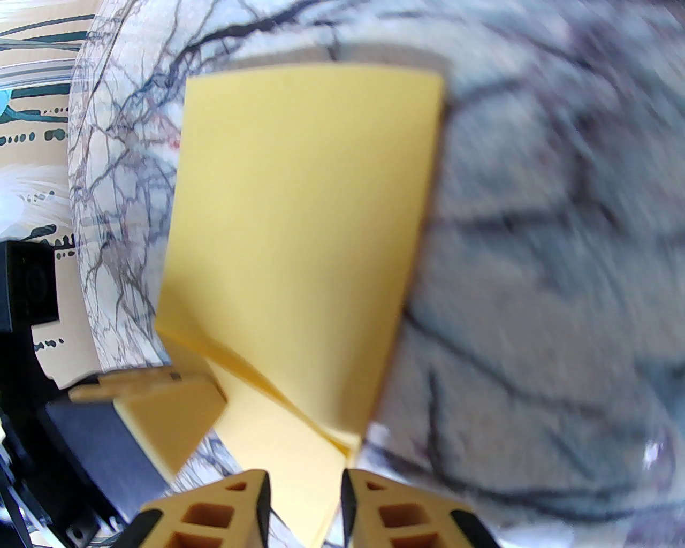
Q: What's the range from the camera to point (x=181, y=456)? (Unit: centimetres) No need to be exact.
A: roughly 11 centimetres
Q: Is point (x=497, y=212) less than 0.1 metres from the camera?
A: yes
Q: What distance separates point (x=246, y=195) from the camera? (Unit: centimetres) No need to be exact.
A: roughly 11 centimetres
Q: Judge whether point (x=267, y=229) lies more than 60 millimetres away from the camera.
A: yes
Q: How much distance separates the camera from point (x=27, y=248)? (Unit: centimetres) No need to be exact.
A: roughly 13 centimetres
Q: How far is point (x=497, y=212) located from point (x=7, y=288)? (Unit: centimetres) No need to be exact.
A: roughly 17 centimetres
